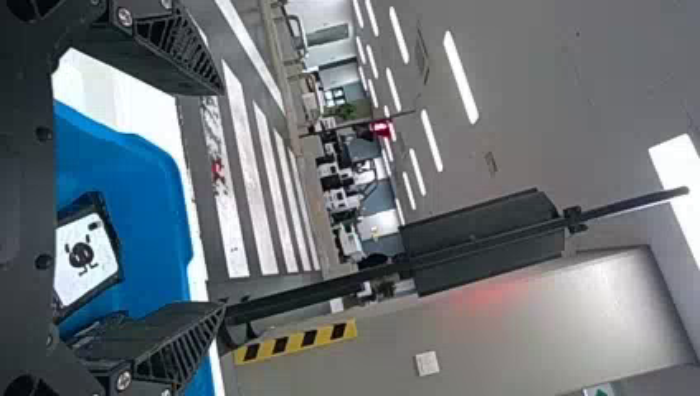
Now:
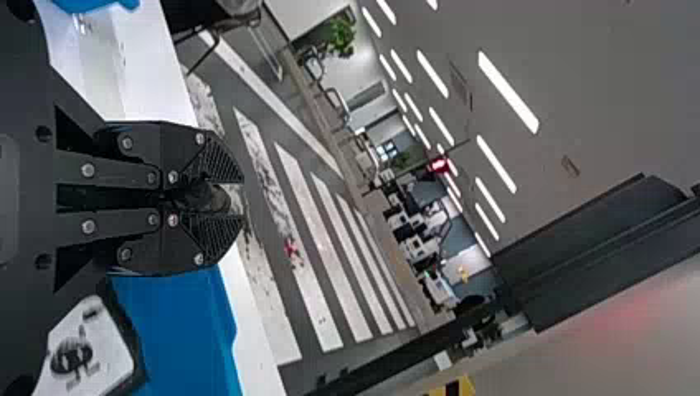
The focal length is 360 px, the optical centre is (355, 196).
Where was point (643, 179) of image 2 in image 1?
[535, 192]
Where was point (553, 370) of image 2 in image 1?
[424, 327]
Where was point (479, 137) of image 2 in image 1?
[424, 112]
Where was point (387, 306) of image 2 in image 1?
[298, 247]
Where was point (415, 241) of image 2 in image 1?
[339, 193]
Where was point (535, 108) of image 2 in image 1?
[479, 102]
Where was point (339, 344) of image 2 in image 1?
[245, 273]
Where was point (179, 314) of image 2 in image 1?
[148, 235]
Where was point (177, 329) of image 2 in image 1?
[146, 246]
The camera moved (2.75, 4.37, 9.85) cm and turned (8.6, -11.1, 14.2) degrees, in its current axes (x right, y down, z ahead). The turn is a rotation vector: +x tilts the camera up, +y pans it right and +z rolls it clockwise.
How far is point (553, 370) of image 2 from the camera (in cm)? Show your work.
In image 1: (424, 327)
Lens distortion: small
Corrected for the turn = (424, 327) rotated by (-8.6, 11.1, -14.2) degrees = (550, 370)
Disparity in x = 550 - 553 = -3 px, too small to triangulate
Depth by eye ~ 183.6 cm
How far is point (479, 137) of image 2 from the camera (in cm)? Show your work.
In image 1: (424, 112)
Lens distortion: small
Corrected for the turn = (424, 112) rotated by (-8.6, 11.1, -14.2) degrees = (479, 141)
Disparity in y = 141 - 137 = 4 px, too small to triangulate
Depth by eye ~ 638.4 cm
